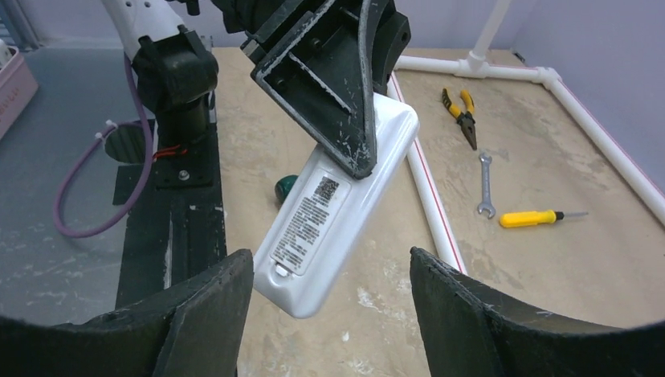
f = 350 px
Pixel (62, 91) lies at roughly 54 cm from the camera.
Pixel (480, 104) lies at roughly 67 cm from the camera.
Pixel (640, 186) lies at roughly 55 cm from the camera.
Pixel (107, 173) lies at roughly 45 cm from the camera.
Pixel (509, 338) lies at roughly 6 cm from the camera.
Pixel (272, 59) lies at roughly 19 cm from the camera.
